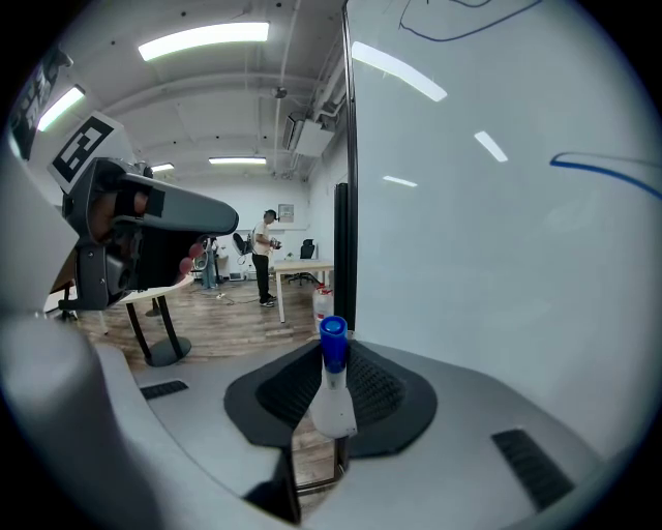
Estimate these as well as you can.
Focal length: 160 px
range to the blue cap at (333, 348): 9.6 cm
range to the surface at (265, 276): 250.1 cm
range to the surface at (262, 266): 241.4 cm
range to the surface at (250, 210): 389.6 cm
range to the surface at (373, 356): 7.9 cm
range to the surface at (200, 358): 122.6 cm
